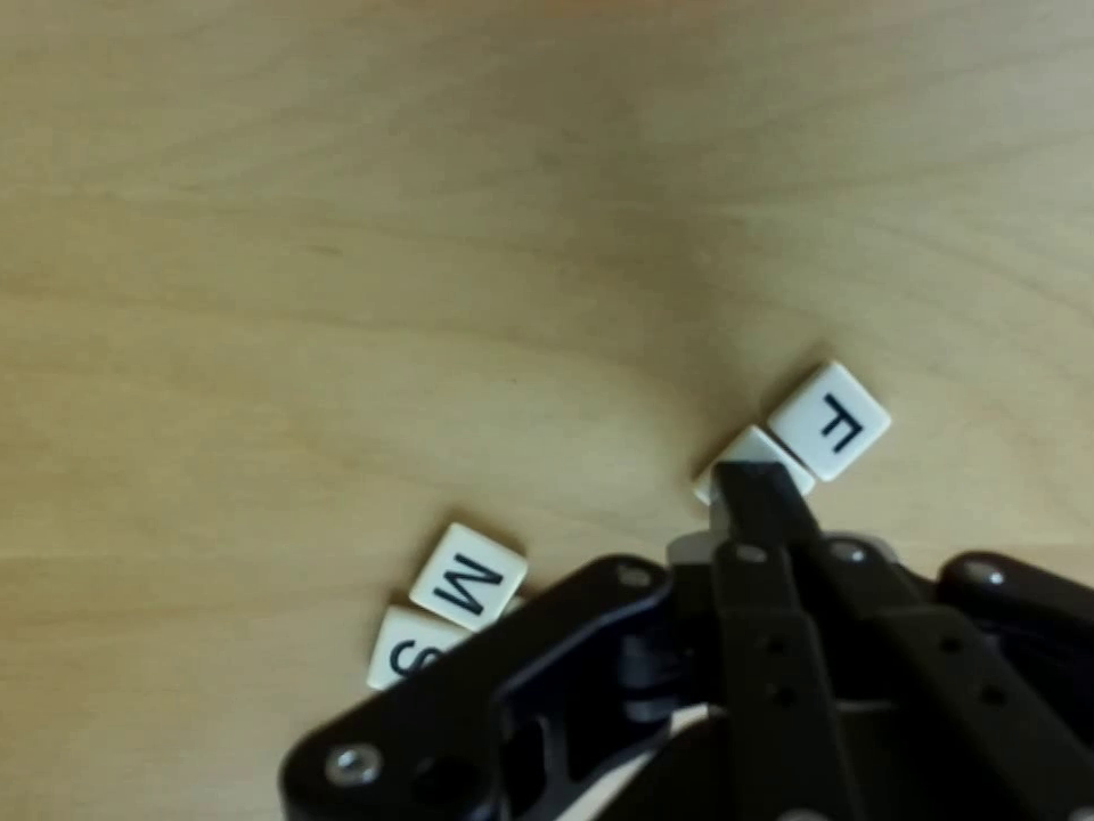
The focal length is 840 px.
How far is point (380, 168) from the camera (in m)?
0.149
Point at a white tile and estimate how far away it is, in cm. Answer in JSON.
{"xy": [830, 423], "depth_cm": 16.6}
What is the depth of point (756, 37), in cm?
14.7
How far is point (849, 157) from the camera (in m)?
0.155
